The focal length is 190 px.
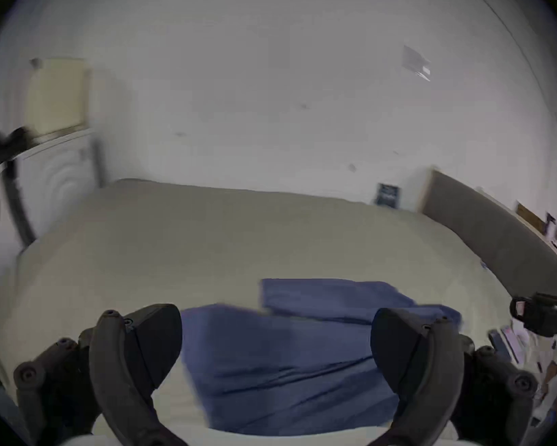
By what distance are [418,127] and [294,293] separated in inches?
48.20

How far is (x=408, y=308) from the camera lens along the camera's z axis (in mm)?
378

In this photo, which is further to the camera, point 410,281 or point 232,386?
point 410,281

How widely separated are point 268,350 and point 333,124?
101.9 centimetres

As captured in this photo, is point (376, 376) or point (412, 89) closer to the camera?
point (376, 376)

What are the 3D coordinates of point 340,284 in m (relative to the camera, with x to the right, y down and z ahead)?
(0.157, 0.157, 0.459)

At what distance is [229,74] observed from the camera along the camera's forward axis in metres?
0.76

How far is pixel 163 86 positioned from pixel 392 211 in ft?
4.95

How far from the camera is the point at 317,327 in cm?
34.3

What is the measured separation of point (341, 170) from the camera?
103.6cm

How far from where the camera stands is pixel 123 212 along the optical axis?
60.2 centimetres

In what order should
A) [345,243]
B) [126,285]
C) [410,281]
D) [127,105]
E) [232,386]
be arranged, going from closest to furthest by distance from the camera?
[232,386] → [126,285] → [410,281] → [345,243] → [127,105]

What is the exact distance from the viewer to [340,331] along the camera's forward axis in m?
0.34

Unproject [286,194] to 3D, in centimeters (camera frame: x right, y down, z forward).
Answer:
(4.4, -15.3, 102.6)

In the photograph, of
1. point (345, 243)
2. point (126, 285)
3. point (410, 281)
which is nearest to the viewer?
point (126, 285)

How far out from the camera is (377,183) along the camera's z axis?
1.08m

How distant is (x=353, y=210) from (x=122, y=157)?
143.6 cm

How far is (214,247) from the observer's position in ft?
1.74

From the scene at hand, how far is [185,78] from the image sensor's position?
0.75 meters

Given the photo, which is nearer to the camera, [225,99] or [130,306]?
[130,306]

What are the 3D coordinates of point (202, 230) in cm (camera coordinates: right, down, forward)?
(-24.7, 2.5, 59.8)

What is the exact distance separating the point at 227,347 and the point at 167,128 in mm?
1087

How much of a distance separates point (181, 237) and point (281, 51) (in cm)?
96.6
